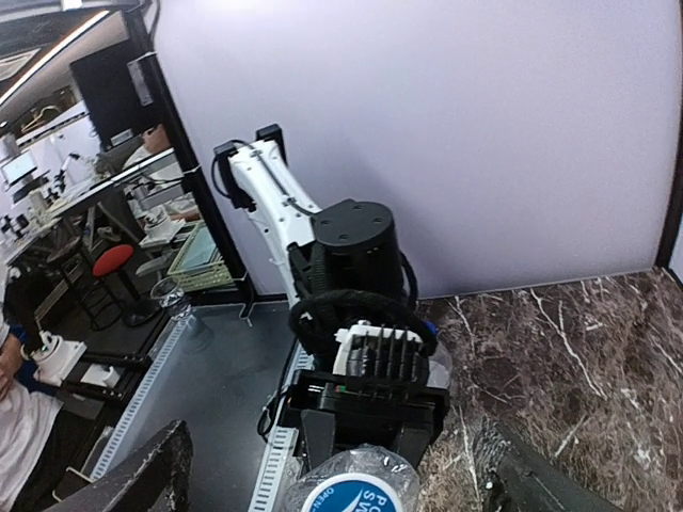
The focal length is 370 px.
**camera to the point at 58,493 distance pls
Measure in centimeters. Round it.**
49 centimeters from the camera.

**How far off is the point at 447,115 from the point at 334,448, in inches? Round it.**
Straight line: 21 inches.

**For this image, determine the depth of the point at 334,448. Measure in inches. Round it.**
8 inches, roughly.

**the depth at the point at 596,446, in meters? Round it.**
Depth: 0.38 meters.

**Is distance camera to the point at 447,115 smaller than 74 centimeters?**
yes

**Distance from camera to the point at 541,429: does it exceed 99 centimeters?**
no

